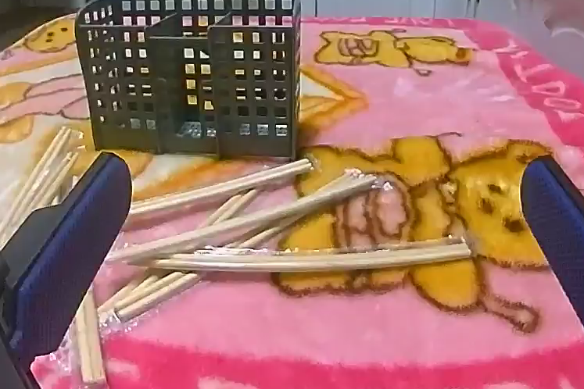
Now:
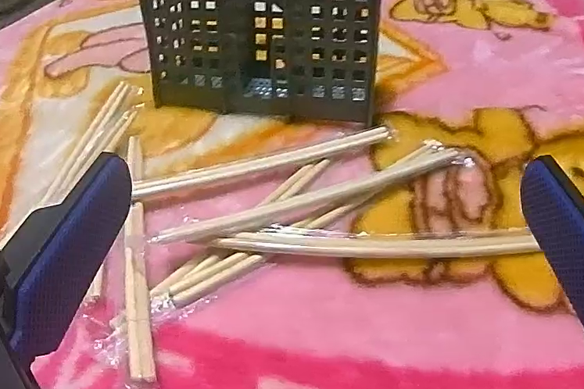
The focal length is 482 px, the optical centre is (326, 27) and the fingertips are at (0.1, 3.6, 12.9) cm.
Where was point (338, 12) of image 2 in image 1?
[259, 56]
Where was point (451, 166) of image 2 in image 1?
[371, 191]
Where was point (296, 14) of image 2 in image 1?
[220, 59]
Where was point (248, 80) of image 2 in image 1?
[180, 123]
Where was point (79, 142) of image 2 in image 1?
[26, 182]
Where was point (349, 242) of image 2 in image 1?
[279, 258]
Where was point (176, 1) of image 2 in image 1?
[111, 50]
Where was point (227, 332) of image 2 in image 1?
[169, 340]
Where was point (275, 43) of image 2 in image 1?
[203, 87]
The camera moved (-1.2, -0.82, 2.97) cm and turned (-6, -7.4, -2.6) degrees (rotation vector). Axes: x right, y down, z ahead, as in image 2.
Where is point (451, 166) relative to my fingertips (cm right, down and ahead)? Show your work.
Same point in image 1: (371, 191)
Lens distortion: too large to triangulate
Depth ≈ 29.6 cm
Right of the camera ≈ 8.1 cm
Down from the camera ≈ 9.0 cm
Offset = (right, down, depth) - fingertips = (8.1, 9.0, 29.6) - (0.1, 3.6, 12.9) = (8.0, 5.4, 16.7) cm
Would the fingertips close on that exact spot? no
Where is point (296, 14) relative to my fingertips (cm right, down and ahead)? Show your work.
Same point in image 1: (220, 59)
Lens distortion: too large to triangulate
Depth ≈ 32.3 cm
Right of the camera = (x - centre x) · depth / focal length = (296 - 326) · 32.3 / 482 = -2.0 cm
Down from the camera = (y - centre y) · depth / focal length = (14 - 27) · 32.3 / 482 = -0.9 cm
Offset = (right, down, depth) - fingertips = (-2.0, -0.9, 32.3) - (0.1, 3.6, 12.9) = (-2.1, -4.5, 19.4) cm
Would the fingertips close on that exact spot? no
